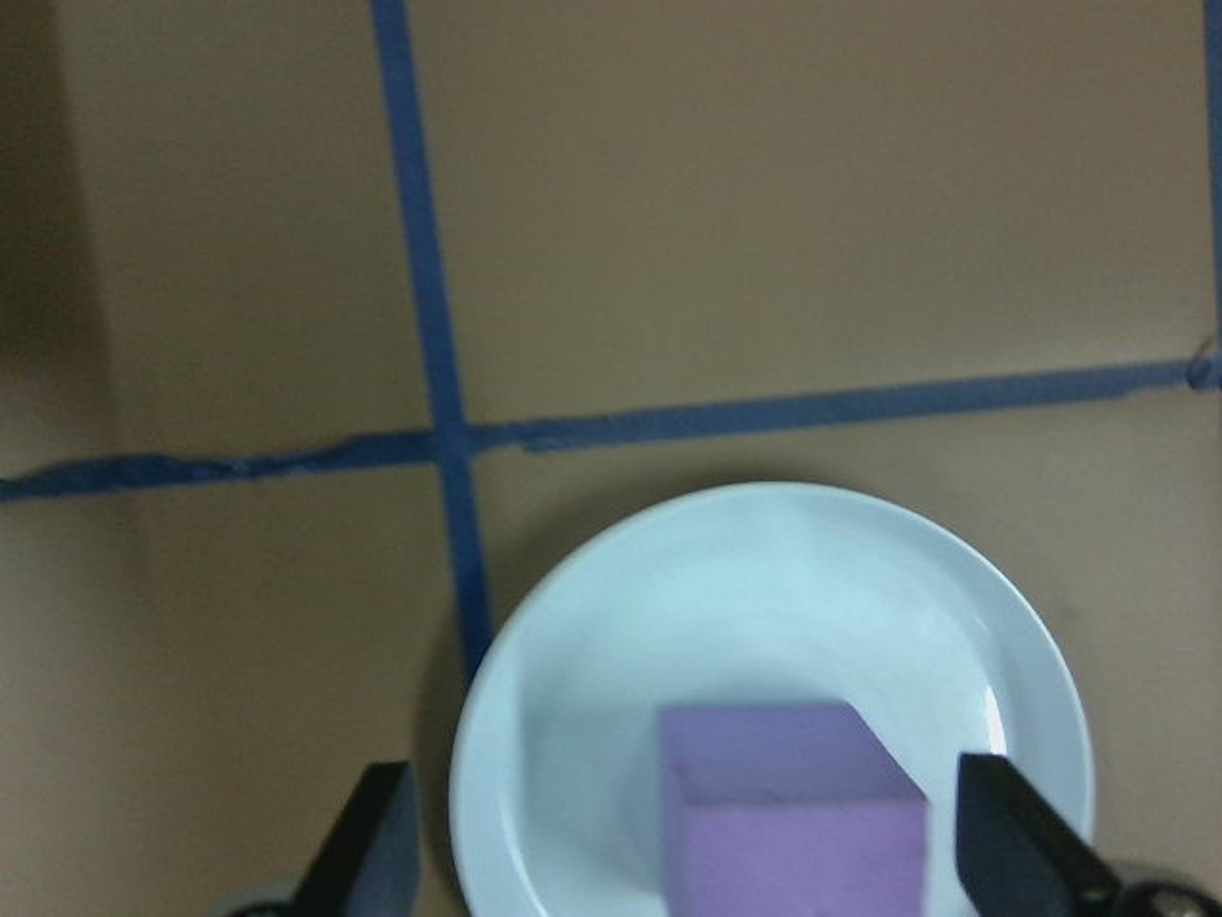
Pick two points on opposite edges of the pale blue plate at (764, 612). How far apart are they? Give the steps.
True size ≈ 18.7 cm
Edge pixels: (468, 700), (1079, 700)
Apparent size = 1079 − 468 = 611 px
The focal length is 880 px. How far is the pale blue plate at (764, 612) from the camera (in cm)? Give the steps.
Distance = focal length × true size ÷ apparent size = 880 × 18.7 ÷ 611 = 26.9 cm
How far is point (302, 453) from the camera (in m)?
0.270
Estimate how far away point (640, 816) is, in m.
0.275
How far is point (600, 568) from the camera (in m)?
0.266
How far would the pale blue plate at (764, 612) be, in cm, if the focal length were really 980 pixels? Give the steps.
Distance = focal length × true size ÷ apparent size = 980 × 18.7 ÷ 611 = 30.0 cm
